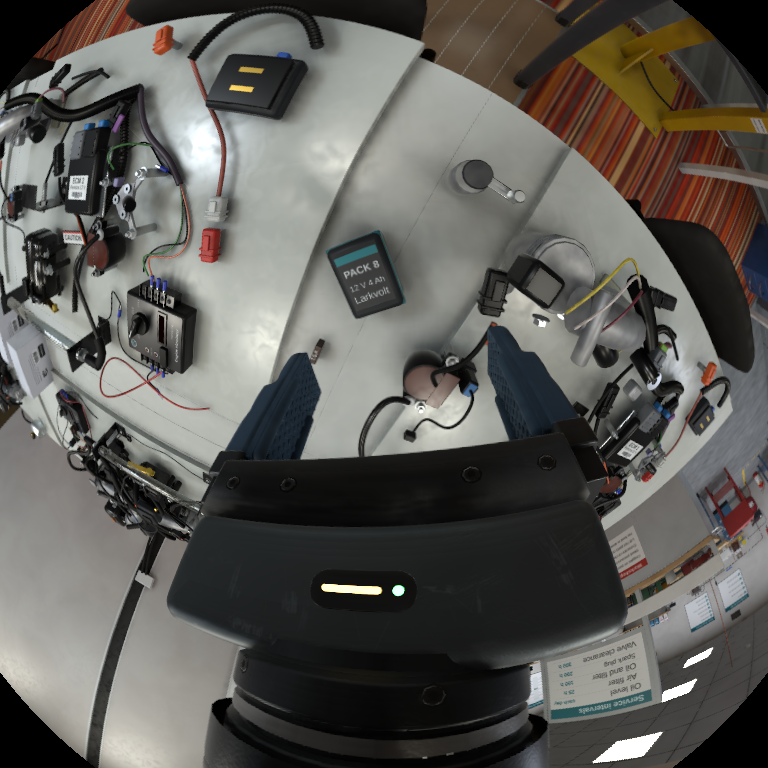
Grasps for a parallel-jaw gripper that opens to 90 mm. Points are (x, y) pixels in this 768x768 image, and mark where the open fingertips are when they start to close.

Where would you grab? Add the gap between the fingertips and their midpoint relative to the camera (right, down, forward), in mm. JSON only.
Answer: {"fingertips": [[336, 284], [403, 259]], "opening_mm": 80, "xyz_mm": [-16, -123, 302]}

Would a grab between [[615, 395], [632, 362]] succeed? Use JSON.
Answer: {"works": true}

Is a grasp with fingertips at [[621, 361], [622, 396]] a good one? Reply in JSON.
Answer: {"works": true}

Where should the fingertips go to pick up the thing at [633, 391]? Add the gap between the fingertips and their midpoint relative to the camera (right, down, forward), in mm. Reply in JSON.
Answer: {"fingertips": [[612, 390], [633, 368]], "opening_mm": 40, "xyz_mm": [295, -6, 271]}

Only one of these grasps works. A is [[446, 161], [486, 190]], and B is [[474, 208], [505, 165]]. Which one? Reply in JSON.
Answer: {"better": "B", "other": "finger_hits_object"}

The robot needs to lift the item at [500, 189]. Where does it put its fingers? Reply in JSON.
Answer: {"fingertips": [[441, 156], [524, 216]]}

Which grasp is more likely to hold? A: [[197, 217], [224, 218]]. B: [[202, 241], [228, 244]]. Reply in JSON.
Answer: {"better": "B", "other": "slips"}

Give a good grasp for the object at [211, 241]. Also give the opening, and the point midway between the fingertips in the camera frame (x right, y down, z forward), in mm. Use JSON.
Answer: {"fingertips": [[197, 238], [234, 248]], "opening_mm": 60, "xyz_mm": [-204, -171, 280]}

